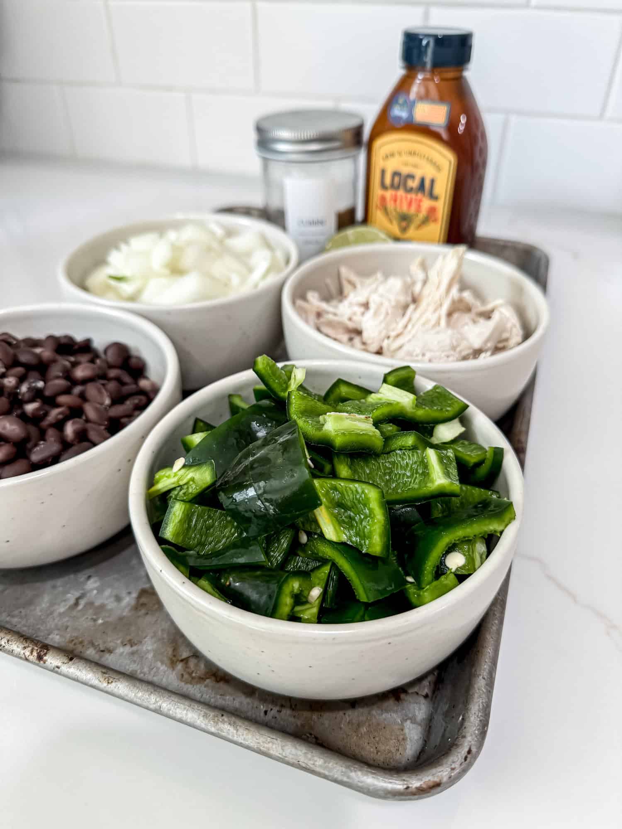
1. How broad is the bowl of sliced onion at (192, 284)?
~5.0 inches
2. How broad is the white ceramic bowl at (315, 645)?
~5.4 inches
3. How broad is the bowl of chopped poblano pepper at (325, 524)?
~5.2 inches
